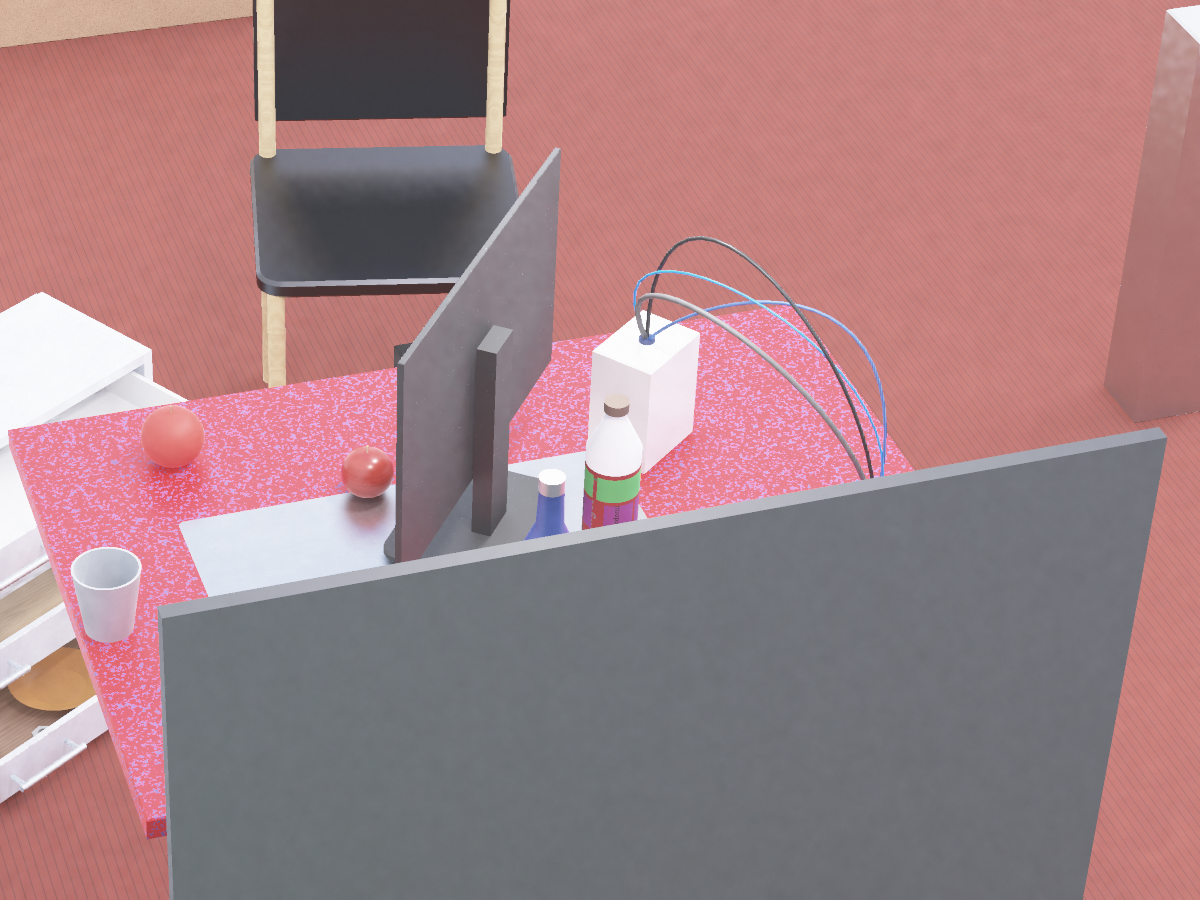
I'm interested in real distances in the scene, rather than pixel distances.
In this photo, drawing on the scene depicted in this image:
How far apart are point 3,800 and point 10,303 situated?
1.357 metres

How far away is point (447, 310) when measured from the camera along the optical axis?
3.684 metres

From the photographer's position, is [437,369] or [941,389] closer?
[437,369]

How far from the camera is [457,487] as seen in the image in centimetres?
388.5

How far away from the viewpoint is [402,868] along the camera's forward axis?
3479 millimetres

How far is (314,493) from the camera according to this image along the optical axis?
4.046 meters

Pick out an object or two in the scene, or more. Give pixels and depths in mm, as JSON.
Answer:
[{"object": "bottle", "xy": [612, 468], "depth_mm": 3880}]

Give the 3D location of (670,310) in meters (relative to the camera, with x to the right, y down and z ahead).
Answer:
(0.129, -0.255, 5.965)

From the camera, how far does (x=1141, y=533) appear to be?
3.570 metres

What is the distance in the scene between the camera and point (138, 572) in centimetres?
376.2

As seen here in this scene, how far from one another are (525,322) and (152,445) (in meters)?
0.488

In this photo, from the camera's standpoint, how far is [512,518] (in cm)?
400.6

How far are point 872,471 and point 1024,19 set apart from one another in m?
3.185

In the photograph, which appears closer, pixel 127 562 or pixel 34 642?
pixel 127 562

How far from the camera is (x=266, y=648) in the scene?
3.238m

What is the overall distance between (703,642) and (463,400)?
0.539m

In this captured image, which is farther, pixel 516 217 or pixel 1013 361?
pixel 1013 361

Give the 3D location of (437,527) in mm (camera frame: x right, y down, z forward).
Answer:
(-192, 91, 3845)
